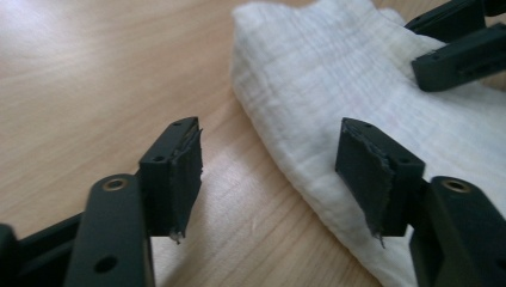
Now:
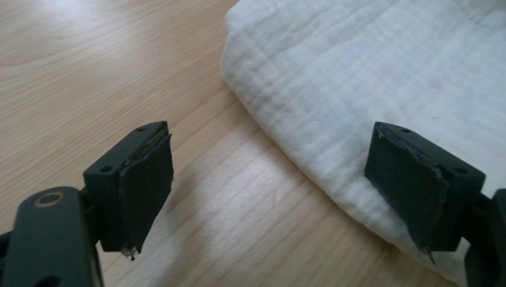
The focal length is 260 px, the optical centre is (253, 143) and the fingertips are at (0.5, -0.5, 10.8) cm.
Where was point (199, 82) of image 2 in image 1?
[179, 112]
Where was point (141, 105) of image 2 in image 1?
[119, 132]
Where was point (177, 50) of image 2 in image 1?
[156, 80]
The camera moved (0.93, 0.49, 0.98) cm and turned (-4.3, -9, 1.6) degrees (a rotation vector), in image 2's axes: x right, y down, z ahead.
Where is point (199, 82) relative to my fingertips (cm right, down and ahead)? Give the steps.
Same point in image 1: (179, 112)
Lens distortion: small
Corrected for the turn = (179, 112) rotated by (4.3, 9, -1.6) degrees = (220, 95)
Parallax in x = 220 - 199 = 21 px
Pixels from centre = 220 - 253 = -33 px
Depth = (focal length * move right - pixels from centre * move ahead) / parallax = (260 * 0.93 - (-33) * 0.98) / 21 = (241.8 - (-32.34)) / 21 = 274.14 / 21 = 13.1 cm
Right of the camera = (x - centre x) * depth / focal length = (199 - 253) * 13.1 / 260 = -2.7 cm
Down from the camera = (y - centre y) * depth / focal length = (82 - 143) * 13.1 / 260 = -3.1 cm
From the fingertips = (right, down, depth) - fingertips = (-2.7, -3.1, 13.1) - (0.5, -0.5, 10.8) = (-3.2, -2.6, 2.3) cm
Between the fingers? no
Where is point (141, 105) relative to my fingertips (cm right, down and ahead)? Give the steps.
Same point in image 1: (119, 132)
Lens distortion: small
Corrected for the turn = (119, 132) rotated by (4.3, 9, -1.6) degrees = (166, 117)
Parallax in x = 166 - 141 = 25 px
Pixels from centre = 166 - 253 = -87 px
Depth = (focal length * move right - pixels from centre * move ahead) / parallax = (260 * 0.93 - (-87) * 0.98) / 25 = (241.8 - (-85.26)) / 25 = 327.06 / 25 = 13.1 cm
Right of the camera = (x - centre x) * depth / focal length = (141 - 253) * 13.1 / 260 = -5.6 cm
Down from the camera = (y - centre y) * depth / focal length = (105 - 143) * 13.1 / 260 = -1.9 cm
From the fingertips = (right, down, depth) - fingertips = (-5.6, -1.9, 13.1) - (0.5, -0.5, 10.8) = (-6.1, -1.4, 2.3) cm
Between the fingers? no
